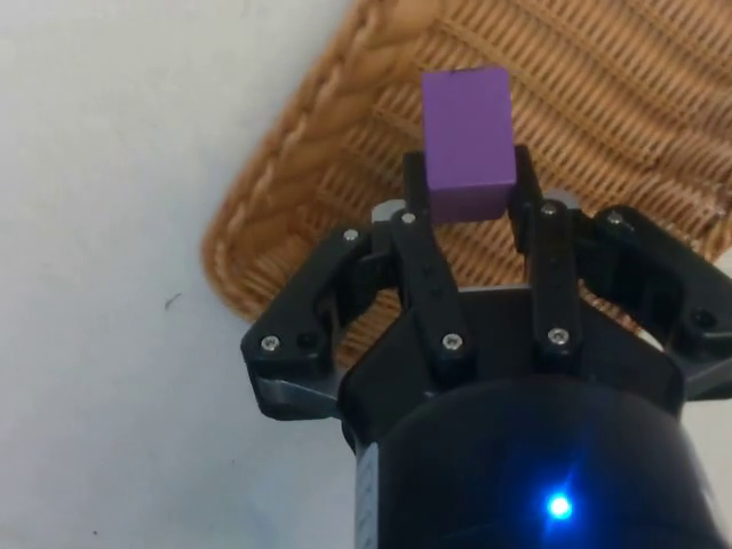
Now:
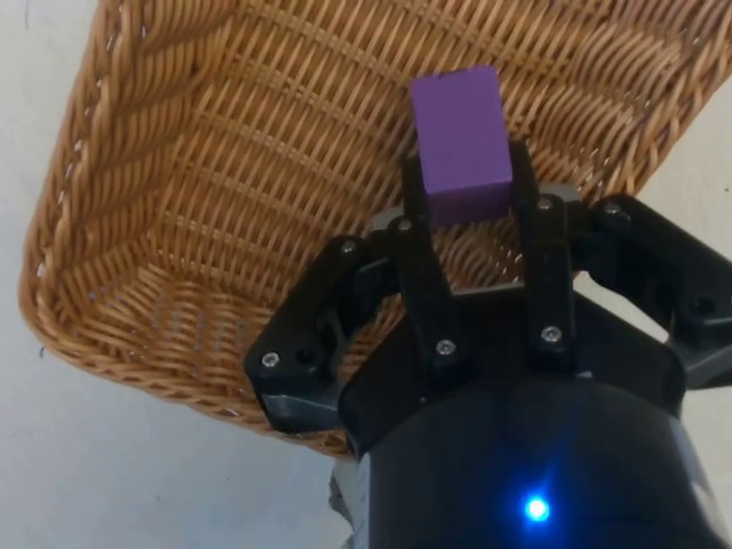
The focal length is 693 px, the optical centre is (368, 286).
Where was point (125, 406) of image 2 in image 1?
[229, 366]
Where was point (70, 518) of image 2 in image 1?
[146, 469]
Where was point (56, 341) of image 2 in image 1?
[222, 286]
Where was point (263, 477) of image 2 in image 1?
[336, 454]
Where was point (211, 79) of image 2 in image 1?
[393, 80]
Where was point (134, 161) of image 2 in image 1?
[320, 140]
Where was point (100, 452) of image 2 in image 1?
[193, 407]
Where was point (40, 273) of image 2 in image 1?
[227, 223]
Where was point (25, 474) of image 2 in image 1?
[117, 419]
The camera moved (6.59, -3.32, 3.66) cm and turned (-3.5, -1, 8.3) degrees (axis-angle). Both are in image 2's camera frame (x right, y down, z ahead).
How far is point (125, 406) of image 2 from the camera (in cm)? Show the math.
Same point in image 1: (229, 366)
Lens distortion: small
Corrected for the turn = (229, 366) rotated by (3.5, 1, -8.3) degrees = (252, 341)
Parallax in x = 252 - 125 = 127 px
Pixels from centre = 252 - 368 = -116 px
Depth = (focal length × move right - pixels from centre × move ahead) / parallax = (693 × 6.59 - (-116) × 3.66) / 127 = (4566.87 - (-424.56)) / 127 = 4991.43 / 127 = 39.3 cm
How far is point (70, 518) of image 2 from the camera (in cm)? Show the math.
Same point in image 1: (146, 469)
Lens distortion: small
Corrected for the turn = (146, 469) rotated by (3.5, 1, -8.3) degrees = (188, 452)
Parallax in x = 188 - 70 = 118 px
Pixels from centre = 188 - 368 = -180 px
Depth = (focal length × move right - pixels from centre × move ahead) / parallax = (693 × 6.59 - (-180) × 3.66) / 118 = (4566.87 - (-658.8)) / 118 = 5225.67 / 118 = 44.3 cm
